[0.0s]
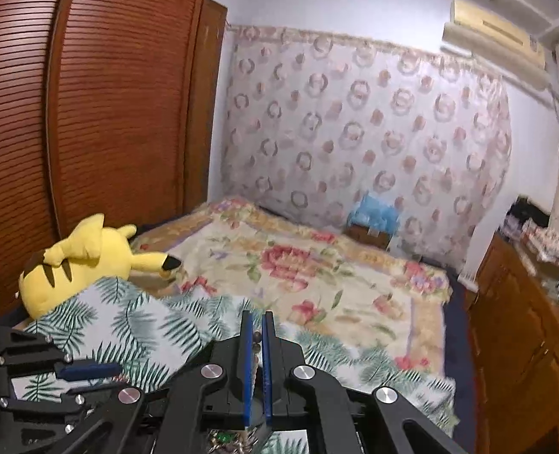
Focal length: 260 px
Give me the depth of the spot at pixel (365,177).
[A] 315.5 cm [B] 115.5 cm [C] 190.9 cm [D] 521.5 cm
[C] 190.9 cm
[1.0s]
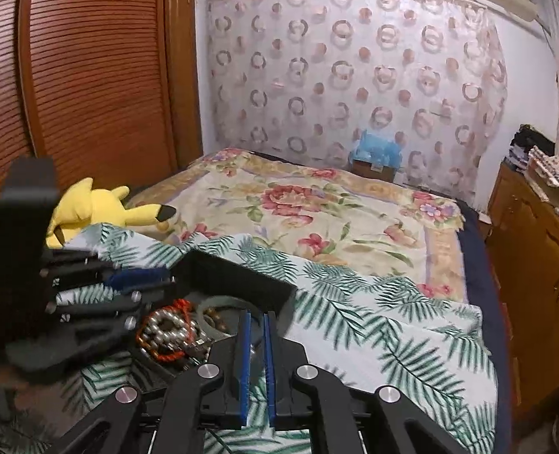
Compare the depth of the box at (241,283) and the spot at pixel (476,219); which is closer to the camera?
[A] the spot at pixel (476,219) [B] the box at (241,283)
[B] the box at (241,283)
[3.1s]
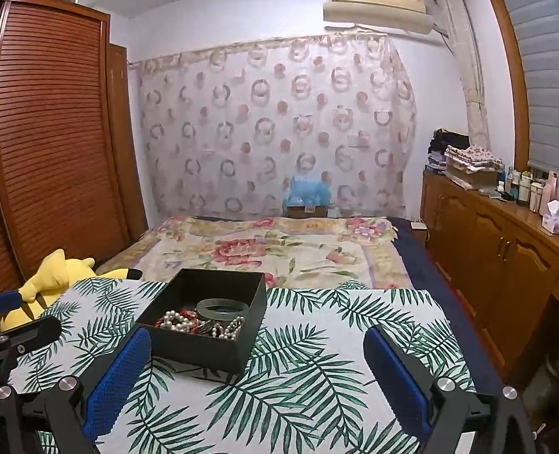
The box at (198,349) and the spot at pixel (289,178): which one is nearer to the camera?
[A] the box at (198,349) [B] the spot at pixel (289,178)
[A] the box at (198,349)
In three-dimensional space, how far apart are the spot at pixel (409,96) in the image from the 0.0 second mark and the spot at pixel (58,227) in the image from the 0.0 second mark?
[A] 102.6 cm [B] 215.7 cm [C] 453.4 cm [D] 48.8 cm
[B] 215.7 cm
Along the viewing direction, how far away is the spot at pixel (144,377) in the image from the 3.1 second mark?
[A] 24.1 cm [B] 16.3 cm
[A] 24.1 cm
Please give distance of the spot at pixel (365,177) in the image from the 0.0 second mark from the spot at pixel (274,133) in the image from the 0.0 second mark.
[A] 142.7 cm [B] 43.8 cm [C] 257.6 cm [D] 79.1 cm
[D] 79.1 cm
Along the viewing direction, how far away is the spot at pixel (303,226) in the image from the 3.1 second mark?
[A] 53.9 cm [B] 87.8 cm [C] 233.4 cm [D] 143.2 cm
[D] 143.2 cm
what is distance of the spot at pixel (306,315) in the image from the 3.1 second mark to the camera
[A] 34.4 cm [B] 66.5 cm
[A] 34.4 cm
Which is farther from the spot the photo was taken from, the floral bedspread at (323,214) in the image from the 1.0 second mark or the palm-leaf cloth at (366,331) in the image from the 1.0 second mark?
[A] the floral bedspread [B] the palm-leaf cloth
[A] the floral bedspread
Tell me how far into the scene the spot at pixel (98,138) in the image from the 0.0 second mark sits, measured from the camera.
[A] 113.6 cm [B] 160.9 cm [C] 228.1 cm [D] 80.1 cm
[D] 80.1 cm
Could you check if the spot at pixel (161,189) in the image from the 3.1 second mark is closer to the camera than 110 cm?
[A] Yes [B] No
[B] No
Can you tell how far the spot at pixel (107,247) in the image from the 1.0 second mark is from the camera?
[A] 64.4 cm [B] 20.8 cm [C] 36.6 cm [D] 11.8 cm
[C] 36.6 cm
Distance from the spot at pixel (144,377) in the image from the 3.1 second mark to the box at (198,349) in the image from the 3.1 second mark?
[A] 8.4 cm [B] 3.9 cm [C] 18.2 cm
[A] 8.4 cm
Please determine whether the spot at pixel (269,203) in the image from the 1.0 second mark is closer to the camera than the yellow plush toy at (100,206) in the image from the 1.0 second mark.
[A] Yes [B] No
[B] No
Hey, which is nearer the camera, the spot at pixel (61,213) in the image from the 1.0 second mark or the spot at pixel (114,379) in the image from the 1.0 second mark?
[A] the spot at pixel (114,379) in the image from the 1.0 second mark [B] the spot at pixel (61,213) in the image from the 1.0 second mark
[A] the spot at pixel (114,379) in the image from the 1.0 second mark
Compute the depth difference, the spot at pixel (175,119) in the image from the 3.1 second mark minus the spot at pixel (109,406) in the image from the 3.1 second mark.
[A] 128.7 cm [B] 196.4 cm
[B] 196.4 cm
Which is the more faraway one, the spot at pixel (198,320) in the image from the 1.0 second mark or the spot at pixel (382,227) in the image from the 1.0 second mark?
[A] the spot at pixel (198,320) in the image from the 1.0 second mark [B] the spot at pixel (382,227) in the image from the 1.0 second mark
[B] the spot at pixel (382,227) in the image from the 1.0 second mark
